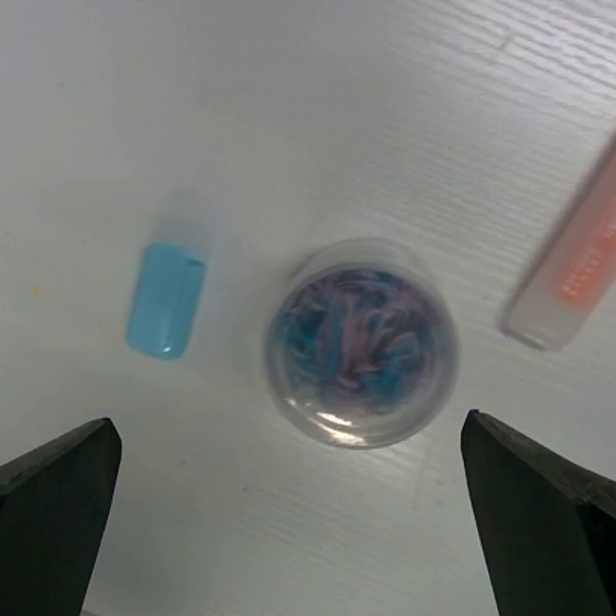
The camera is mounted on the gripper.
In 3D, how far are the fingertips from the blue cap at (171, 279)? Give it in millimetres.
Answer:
92
